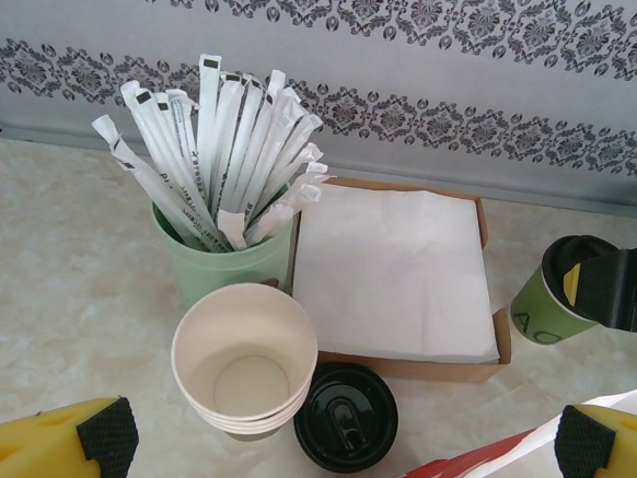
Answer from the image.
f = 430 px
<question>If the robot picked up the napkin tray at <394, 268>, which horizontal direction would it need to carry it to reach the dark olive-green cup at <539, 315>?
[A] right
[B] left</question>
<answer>A</answer>
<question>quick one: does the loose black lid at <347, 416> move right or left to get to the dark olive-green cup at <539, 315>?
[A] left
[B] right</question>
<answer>B</answer>
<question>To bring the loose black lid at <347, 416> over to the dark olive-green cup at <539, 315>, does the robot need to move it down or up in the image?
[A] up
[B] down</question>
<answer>A</answer>
